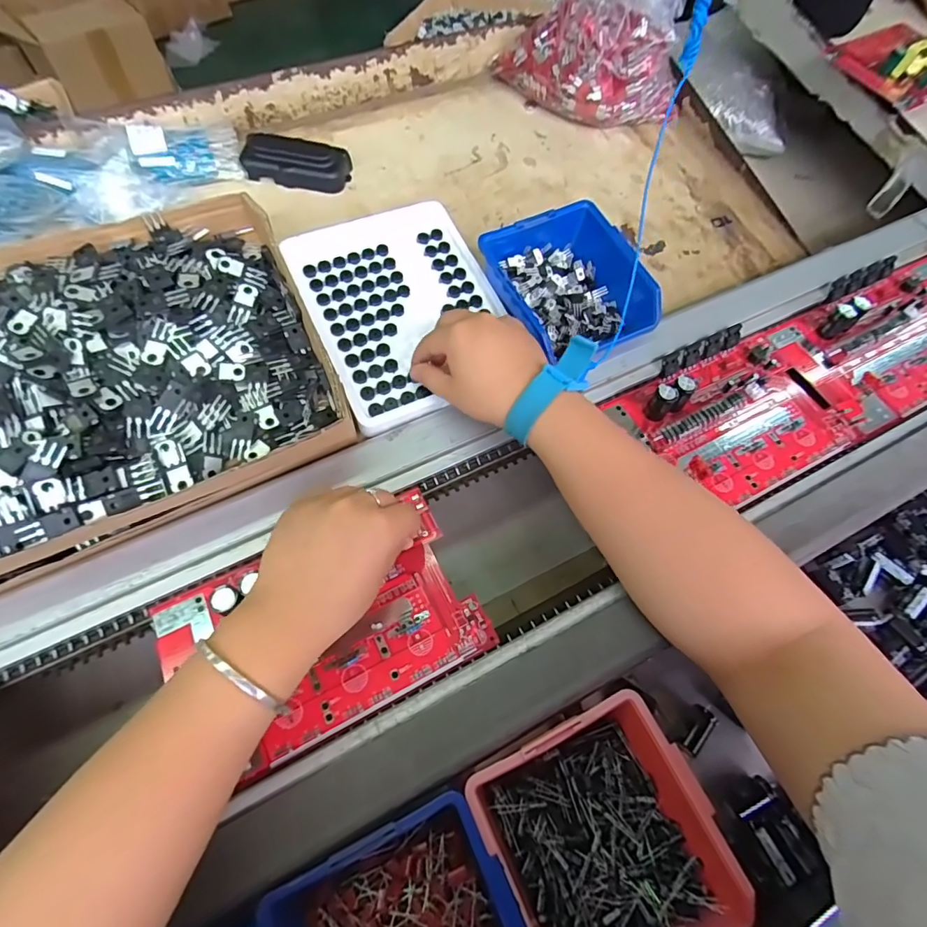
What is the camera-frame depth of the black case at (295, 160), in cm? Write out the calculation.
Edge pixels: (239, 155), (351, 174)
Actual size parallel to the image plane ≈ 11.4 cm
Size in pixels = sqrt((351 - 239)^2 + (174 - 155)^2) = 114 px
Focal length ≈ 500 px
Depth = focal length * actual size / size in pixels = 500 * 11.4 / 114 = 50.0 cm
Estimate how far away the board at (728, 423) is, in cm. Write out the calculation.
Edge pixels: (602, 404), (854, 440)
Actual size parallel to the image plane ≈ 20.7 cm
Size in pixels = sqrt((854 - 602)^2 + (440 - 404)^2) = 255 px
Depth = focal length * actual size / size in pixels = 500 * 20.7 / 255 = 40.6 cm
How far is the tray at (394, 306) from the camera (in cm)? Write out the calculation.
Edge pixels: (358, 218), (442, 407)
Actual size parallel to the image plane ≈ 18.0 cm
Size in pixels = sqrt((442 - 358)^2 + (407 - 218)^2) = 207 px
Depth = focal length * actual size / size in pixels = 500 * 18.0 / 207 = 43.5 cm
